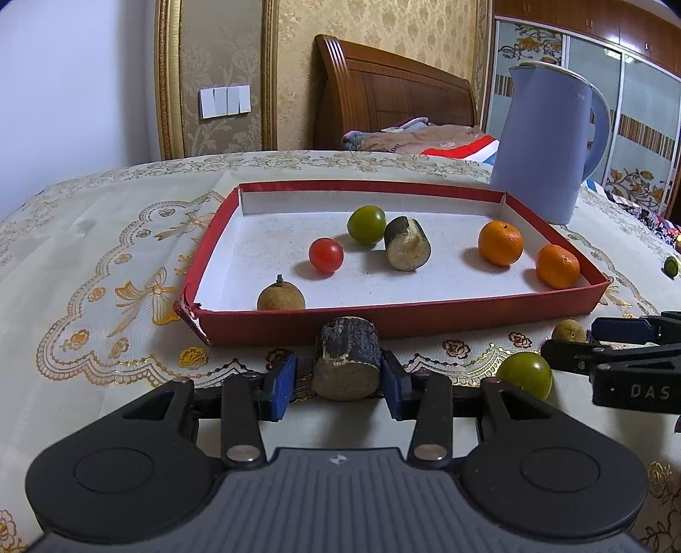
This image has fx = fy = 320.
### If this picture were rotated 180 degrees, would the green fruit at (367, 221) end up to the right or left of the orange at (500, 240)?
A. left
B. right
B. right

### Which side edge of the image does the green fruit at (367, 221) fail to be nearer to than the orange at (500, 240), right or left?
A. left
B. right
B. right

### If this were one lens of a stereo pair, which would show the larger disparity between left and right images: the dark cut cylinder at (346, 373) or the orange at (500, 240)?
A. the orange
B. the dark cut cylinder
B. the dark cut cylinder

### A helper must lay a rope straight from the camera to one object. Which requires the shortest rope, the small red tomato at (324, 252) or the dark cut cylinder at (346, 373)?
A. the small red tomato
B. the dark cut cylinder
B. the dark cut cylinder

